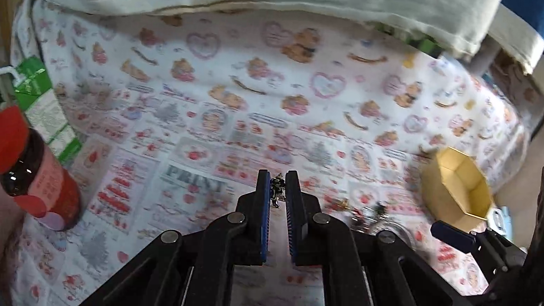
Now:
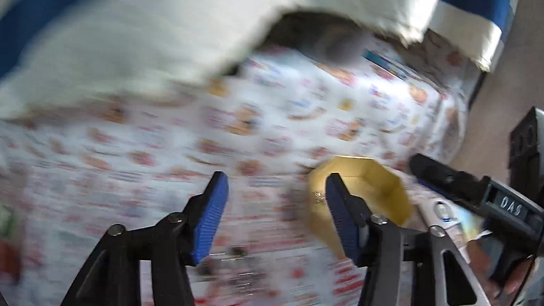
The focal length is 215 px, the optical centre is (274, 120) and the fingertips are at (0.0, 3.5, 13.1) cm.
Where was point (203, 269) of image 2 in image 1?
[354, 221]
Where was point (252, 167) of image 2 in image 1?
[390, 139]
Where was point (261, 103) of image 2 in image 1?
[426, 84]
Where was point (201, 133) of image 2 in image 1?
[372, 95]
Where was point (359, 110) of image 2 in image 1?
[474, 112]
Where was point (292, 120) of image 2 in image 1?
[436, 106]
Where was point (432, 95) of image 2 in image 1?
[514, 118]
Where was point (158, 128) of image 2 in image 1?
[338, 78]
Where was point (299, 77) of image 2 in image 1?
[454, 72]
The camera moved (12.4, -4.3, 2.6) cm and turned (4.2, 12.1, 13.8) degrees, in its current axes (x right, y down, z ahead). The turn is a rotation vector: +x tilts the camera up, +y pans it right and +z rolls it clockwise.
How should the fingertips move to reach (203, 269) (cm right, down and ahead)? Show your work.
Match in image 1: (354, 221)
Lens distortion: too large to triangulate
Depth by eye ≈ 15.4 cm
Right of the camera ≈ -6.5 cm
Down from the camera ≈ 13.5 cm
Offset = (right, down, depth) − fingertips = (-6.5, 13.5, 15.4) − (0.0, 3.5, 13.1) = (-6.5, 10.0, 2.3) cm
Between the fingers? no
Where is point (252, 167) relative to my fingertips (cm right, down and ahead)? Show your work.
Match in image 1: (390, 139)
Lens distortion: too large to triangulate
Depth by eye ≈ 25.2 cm
Right of the camera = (x − centre x) × depth / focal length = (252 − 274) × 25.2 / 215 = -2.6 cm
Down from the camera = (y − centre y) × depth / focal length = (167 − 120) × 25.2 / 215 = 5.5 cm
Offset = (right, down, depth) − fingertips = (-2.6, 5.5, 25.2) − (0.0, 3.5, 13.1) = (-2.6, 2.0, 12.1) cm
Between the fingers? no
